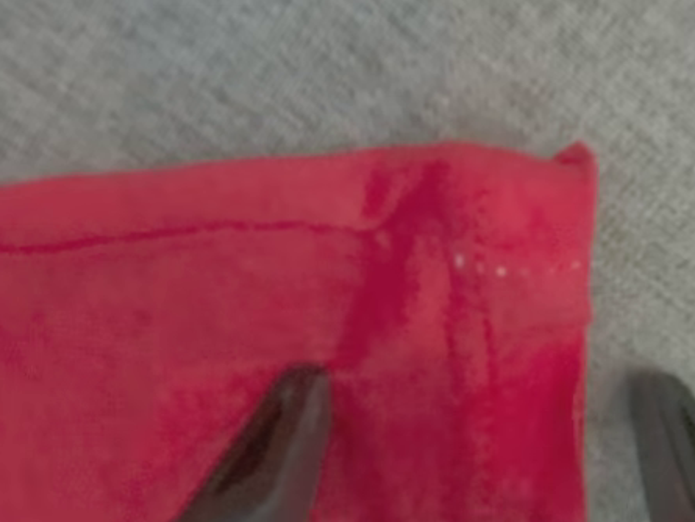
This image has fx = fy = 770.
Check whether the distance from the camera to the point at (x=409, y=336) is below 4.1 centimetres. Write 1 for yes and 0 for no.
0

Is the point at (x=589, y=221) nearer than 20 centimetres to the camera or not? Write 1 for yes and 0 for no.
1

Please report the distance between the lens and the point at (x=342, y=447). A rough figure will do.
10 centimetres

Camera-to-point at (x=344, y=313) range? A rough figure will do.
9 centimetres

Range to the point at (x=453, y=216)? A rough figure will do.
9 centimetres

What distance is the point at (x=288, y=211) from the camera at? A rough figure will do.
9 centimetres

